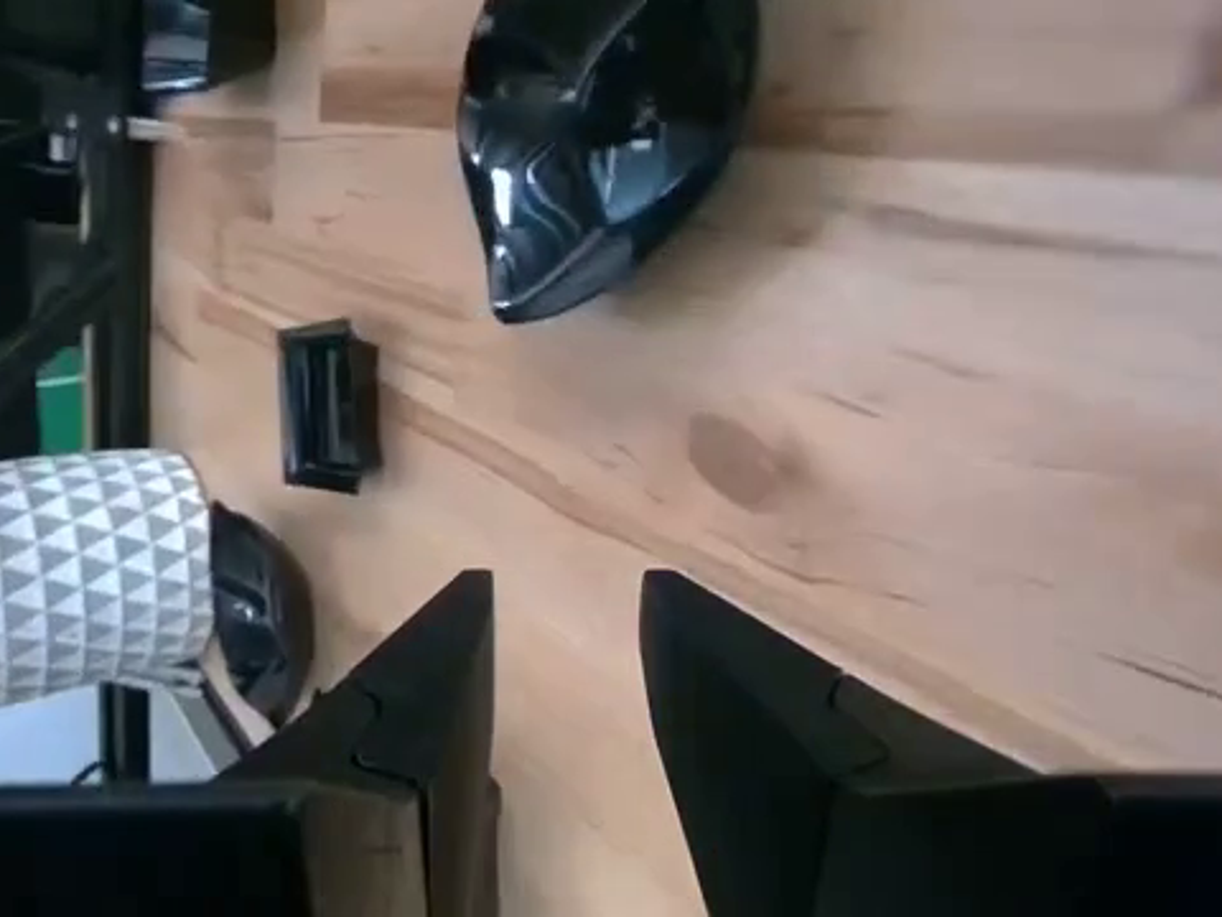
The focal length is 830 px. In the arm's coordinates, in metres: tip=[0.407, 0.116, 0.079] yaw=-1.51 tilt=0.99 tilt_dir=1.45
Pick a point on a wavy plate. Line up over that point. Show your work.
Wavy plate: pixel (599, 128)
Where the gripper would land: (917, 512)
Gap right in the image ≈ -0.061 m
Gap up in the image ≈ 0.072 m
Image right, in the arm's axes = (cos(yaw), sin(yaw)) = (cos(-1.51), sin(-1.51)) = (0.061, -0.998)
Image up, in the arm's axes = (-sin(yaw), cos(yaw)) = (0.998, 0.061)
Move = gap right × image right + gap up × image up = -0.061 × (0.061, -0.998) + 0.072 × (0.998, 0.061) = (0.068, 0.065) m
Target = tip + move = (0.407, 0.116) + (0.068, 0.065) = (0.475, 0.181) m
Distance to move = √(0.068² + 0.065²) = 0.094 m
Lined up before moving (within 0.02 m)? 0.094 ≥ 0.02, so no
